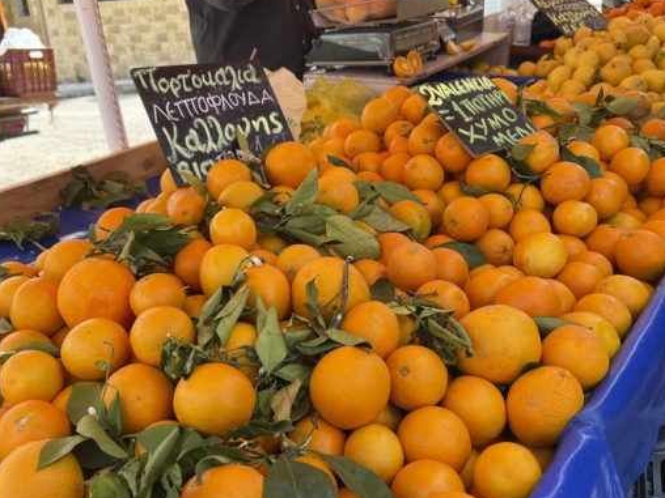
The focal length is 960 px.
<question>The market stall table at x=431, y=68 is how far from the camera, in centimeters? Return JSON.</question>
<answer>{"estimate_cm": 242.6}</answer>
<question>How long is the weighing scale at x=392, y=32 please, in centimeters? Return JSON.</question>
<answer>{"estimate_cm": 45.4}</answer>
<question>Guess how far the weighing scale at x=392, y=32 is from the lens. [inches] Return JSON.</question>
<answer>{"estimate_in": 91.3}</answer>
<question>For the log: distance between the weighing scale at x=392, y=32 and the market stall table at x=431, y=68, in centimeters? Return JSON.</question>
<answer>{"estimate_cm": 16.5}</answer>
